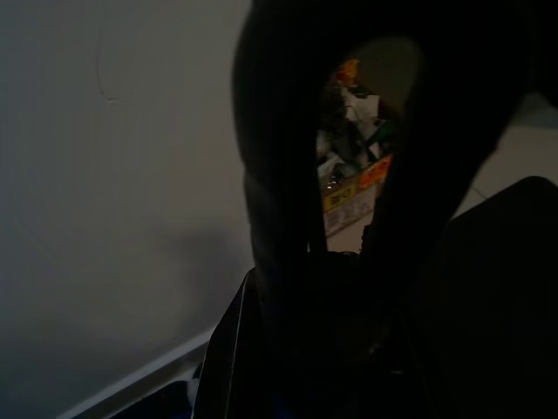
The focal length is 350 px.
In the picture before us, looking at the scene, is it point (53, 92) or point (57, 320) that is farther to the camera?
point (57, 320)

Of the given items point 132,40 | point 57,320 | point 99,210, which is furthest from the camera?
point 57,320

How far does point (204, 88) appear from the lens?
311mm

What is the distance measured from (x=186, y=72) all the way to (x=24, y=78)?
0.11m

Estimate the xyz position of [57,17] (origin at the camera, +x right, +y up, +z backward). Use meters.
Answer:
(-0.144, 0.124, -0.233)

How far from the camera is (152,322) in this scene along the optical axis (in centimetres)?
53.8

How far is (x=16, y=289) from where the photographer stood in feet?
1.24

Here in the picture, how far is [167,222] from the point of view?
407mm

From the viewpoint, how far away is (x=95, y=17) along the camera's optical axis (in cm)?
24.1

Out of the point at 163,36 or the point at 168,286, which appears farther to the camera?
the point at 168,286

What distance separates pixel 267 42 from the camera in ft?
0.19

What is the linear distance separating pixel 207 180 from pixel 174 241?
9.7cm

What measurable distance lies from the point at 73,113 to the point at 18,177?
0.08 metres

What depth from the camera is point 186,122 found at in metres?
0.33

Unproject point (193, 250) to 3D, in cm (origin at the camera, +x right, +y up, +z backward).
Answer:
(-10.9, -5.8, -46.1)

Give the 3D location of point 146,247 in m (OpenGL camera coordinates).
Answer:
(-0.156, -0.050, -0.420)

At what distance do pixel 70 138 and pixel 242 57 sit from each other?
0.28 metres

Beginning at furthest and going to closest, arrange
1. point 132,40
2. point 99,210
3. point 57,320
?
point 57,320, point 99,210, point 132,40

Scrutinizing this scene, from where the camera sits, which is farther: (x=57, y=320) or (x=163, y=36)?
(x=57, y=320)

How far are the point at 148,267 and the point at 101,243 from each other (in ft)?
0.25

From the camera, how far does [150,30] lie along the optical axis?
26.0cm

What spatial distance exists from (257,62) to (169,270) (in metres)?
0.44

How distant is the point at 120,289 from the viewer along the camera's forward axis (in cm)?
45.2
